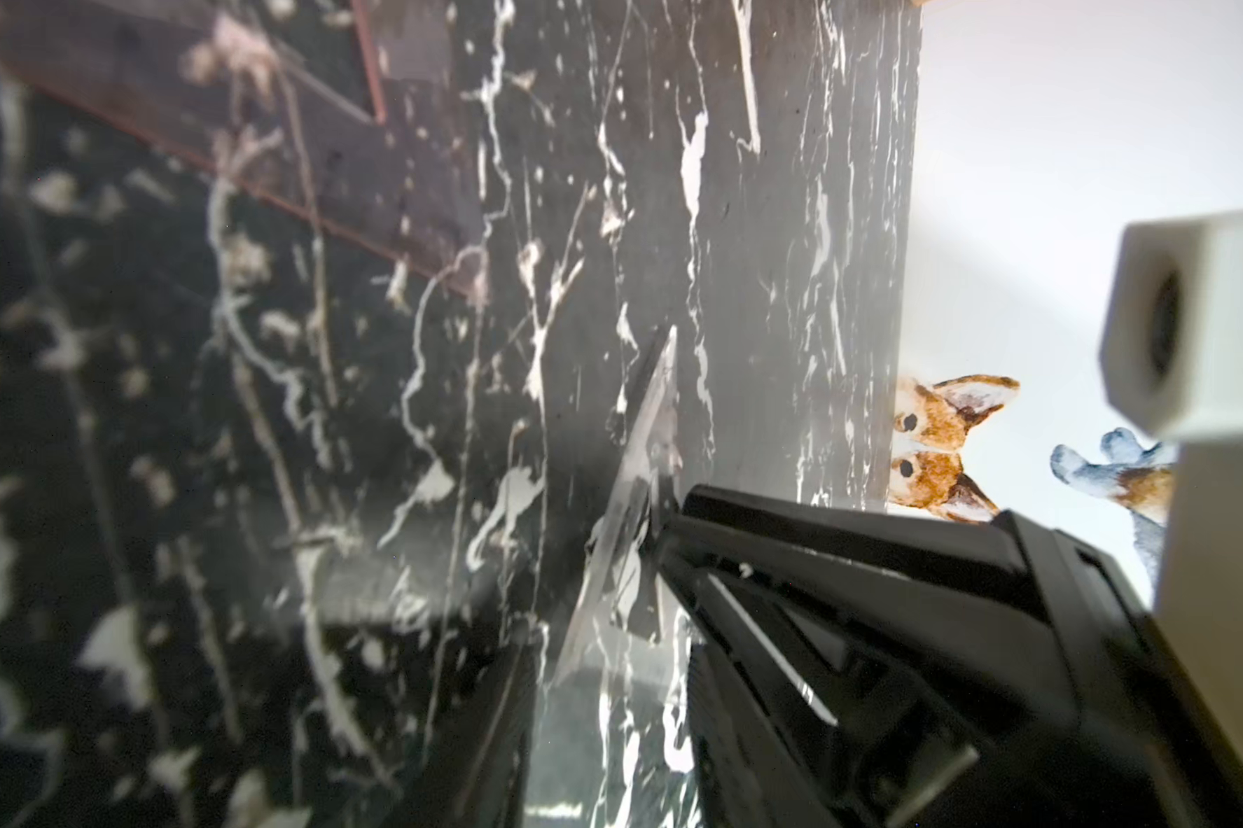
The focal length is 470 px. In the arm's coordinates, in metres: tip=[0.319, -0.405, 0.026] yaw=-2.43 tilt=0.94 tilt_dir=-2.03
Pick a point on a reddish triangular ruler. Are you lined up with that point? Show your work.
Reddish triangular ruler: pixel (321, 160)
Spot straight below the gripper: (558, 638)
Gap right in the image ≈ -0.040 m
Gap up in the image ≈ 0.085 m
Image right, in the arm's axes = (cos(yaw), sin(yaw)) = (cos(-2.43), sin(-2.43)) = (-0.757, -0.653)
Image up, in the arm's axes = (-sin(yaw), cos(yaw)) = (0.653, -0.757)
Move = gap right × image right + gap up × image up = -0.040 × (-0.757, -0.653) + 0.085 × (0.653, -0.757) = (0.086, -0.038) m
Target = tip + move = (0.319, -0.405) + (0.086, -0.038) = (0.405, -0.443) m
Distance to move = √(0.086² + (-0.038)²) = 0.094 m
Lined up (within 0.02 m)? 0.094 ≥ 0.02, so no
